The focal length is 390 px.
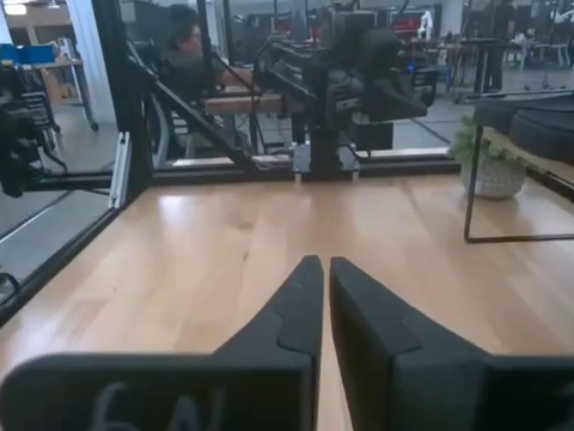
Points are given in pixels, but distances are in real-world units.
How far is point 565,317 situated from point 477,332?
8.6cm

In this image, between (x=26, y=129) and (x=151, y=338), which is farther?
(x=26, y=129)

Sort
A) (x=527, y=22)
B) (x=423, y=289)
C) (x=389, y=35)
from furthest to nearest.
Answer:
(x=527, y=22), (x=389, y=35), (x=423, y=289)

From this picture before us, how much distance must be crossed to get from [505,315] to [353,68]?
40.7cm

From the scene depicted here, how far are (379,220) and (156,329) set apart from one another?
1.104 ft

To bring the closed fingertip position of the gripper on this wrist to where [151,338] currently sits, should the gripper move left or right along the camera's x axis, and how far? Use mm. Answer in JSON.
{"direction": "left", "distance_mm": 134}

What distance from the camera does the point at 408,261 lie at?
0.457 metres

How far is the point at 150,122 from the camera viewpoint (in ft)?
2.309

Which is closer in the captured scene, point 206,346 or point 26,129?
point 206,346

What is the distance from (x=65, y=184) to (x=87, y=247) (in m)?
0.261

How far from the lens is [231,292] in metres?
0.418

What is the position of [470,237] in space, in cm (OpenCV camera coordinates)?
(23.5, 2.8, 50.0)

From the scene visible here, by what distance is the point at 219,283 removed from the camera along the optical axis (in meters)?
0.436

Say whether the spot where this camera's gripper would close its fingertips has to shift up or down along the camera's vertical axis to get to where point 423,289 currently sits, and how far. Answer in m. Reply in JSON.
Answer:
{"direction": "down", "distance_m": 0.058}

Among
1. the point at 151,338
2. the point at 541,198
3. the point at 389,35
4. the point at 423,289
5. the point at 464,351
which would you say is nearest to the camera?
the point at 464,351

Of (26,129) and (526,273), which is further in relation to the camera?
(26,129)

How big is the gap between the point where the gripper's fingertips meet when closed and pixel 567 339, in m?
0.323

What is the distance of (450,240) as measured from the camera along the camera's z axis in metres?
0.497

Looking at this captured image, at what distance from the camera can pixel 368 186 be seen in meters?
0.695

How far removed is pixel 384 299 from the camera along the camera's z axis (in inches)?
3.12

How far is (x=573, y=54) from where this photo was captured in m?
3.613

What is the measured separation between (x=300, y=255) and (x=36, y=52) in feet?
12.243

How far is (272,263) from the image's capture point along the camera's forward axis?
0.467 metres

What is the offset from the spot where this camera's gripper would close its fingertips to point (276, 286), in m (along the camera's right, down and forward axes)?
(-0.022, 0.058, 0.314)

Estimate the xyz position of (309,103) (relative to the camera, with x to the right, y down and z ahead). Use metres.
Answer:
(0.039, -0.195, 0.683)

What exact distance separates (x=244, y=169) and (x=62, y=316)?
1.374ft

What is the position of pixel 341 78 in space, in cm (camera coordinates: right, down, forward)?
(8.3, -20.9, 59.4)
